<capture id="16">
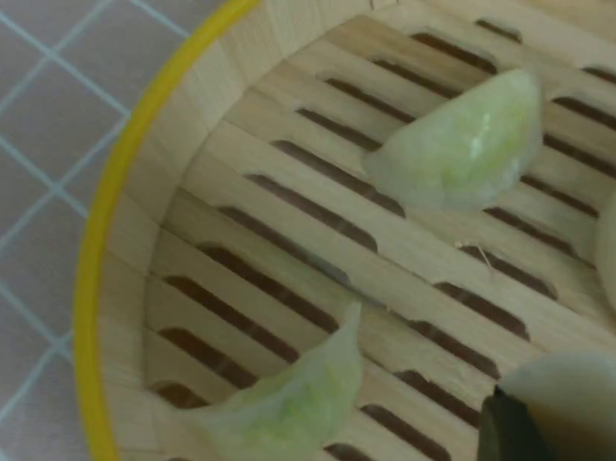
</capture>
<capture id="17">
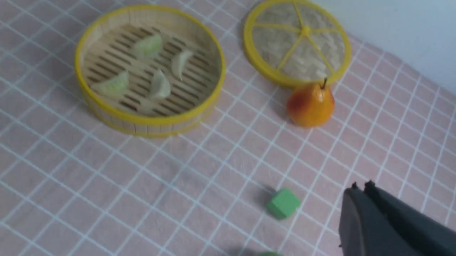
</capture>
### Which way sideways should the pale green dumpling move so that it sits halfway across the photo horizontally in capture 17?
Right.

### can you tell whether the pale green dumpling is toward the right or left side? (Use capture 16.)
Right.

